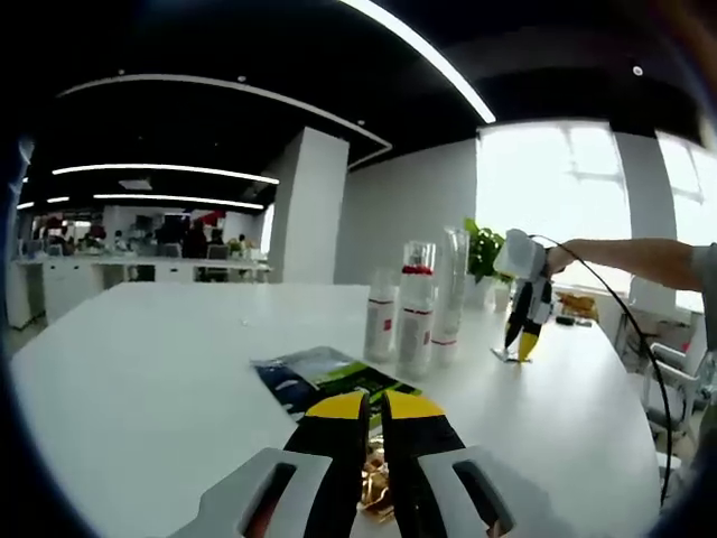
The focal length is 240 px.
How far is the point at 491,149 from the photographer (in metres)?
2.078

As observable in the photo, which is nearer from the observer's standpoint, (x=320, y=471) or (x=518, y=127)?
(x=320, y=471)

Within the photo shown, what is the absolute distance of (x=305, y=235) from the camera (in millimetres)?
2655

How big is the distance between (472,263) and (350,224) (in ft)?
9.422

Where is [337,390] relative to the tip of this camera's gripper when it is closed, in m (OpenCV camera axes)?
(-0.029, 0.057, 0.091)

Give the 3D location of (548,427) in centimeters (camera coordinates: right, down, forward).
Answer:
(16.8, 13.7, 14.2)

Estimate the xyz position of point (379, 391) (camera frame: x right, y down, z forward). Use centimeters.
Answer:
(1.0, 11.0, 21.9)

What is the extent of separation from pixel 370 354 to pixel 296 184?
265.5 cm

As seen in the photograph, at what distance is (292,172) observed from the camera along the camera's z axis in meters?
2.556

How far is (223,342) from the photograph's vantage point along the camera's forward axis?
0.289 m

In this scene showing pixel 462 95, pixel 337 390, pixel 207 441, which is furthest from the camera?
pixel 462 95

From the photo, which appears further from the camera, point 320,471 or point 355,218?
point 355,218

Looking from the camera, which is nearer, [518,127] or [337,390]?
[337,390]

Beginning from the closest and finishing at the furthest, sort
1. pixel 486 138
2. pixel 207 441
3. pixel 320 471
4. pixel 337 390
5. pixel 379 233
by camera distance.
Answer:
1. pixel 320 471
2. pixel 207 441
3. pixel 337 390
4. pixel 486 138
5. pixel 379 233

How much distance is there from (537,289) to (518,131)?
2598 mm

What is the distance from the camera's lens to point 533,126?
1.666 metres

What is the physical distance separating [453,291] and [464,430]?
17.8 centimetres

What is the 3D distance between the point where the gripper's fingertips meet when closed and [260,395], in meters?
0.133

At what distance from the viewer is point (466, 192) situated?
7.611ft

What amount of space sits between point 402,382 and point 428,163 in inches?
117.87

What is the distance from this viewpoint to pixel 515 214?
6.320ft

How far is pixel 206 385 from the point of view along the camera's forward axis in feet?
0.585

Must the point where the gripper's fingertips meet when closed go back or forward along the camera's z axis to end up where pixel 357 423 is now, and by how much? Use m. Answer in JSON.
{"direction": "back", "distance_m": 0.046}

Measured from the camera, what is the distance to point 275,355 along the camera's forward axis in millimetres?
281

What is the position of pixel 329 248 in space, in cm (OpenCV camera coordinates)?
(-48.4, -40.5, 286.9)

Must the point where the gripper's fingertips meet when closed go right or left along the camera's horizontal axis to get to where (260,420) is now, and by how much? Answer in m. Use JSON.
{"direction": "left", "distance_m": 0.085}

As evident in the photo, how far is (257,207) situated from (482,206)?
13.995ft
